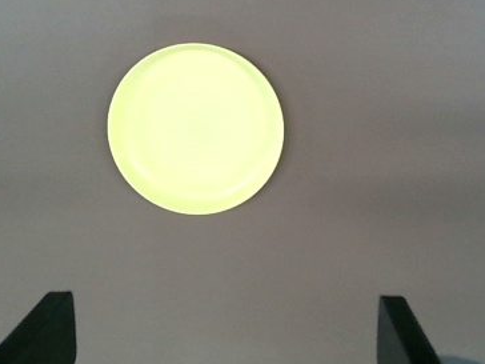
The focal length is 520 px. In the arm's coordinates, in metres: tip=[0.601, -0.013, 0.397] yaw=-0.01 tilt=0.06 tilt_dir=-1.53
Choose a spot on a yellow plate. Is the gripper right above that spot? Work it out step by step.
Yellow plate: at (196, 115)
Going straight down, the gripper lands at: (250, 111)
Gap right in the picture ≈ -0.058 m
Gap up in the picture ≈ -0.004 m
Picture right, in the arm's axes = (cos(yaw), sin(yaw)) = (cos(-0.01), sin(-0.01)) = (1.000, -0.010)
Picture up, in the arm's axes = (-sin(yaw), cos(yaw)) = (0.010, 1.000)
Move = gap right × picture right + gap up × picture up = -0.058 × (1.000, -0.010) + (-0.004) × (0.010, 1.000) = (-0.058, -0.003) m
Target = tip + move = (0.601, -0.013) + (-0.058, -0.003) = (0.543, -0.016) m
Length of the move = √((-0.058)² + (-0.003)²) = 0.058 m
Lined up (within 0.02 m)? 0.058 ≥ 0.02, so no
